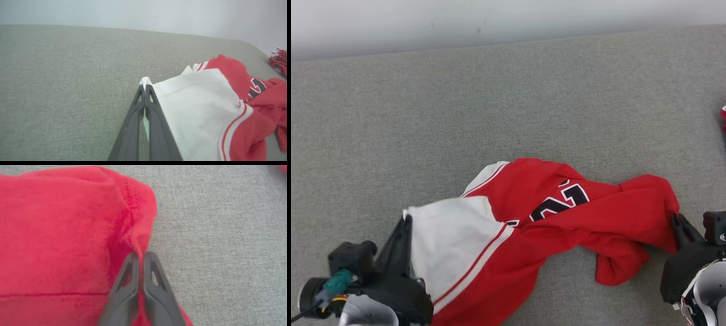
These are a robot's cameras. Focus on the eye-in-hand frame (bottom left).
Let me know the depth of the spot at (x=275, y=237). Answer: 16.2 centimeters
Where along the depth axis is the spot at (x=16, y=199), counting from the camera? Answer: 10.4 centimeters
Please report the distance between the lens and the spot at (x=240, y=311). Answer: 13.6 centimeters
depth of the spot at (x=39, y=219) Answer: 10.4 centimeters
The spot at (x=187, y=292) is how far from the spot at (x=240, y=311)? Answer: 3.8 centimeters
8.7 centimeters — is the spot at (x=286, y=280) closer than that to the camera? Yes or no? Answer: no
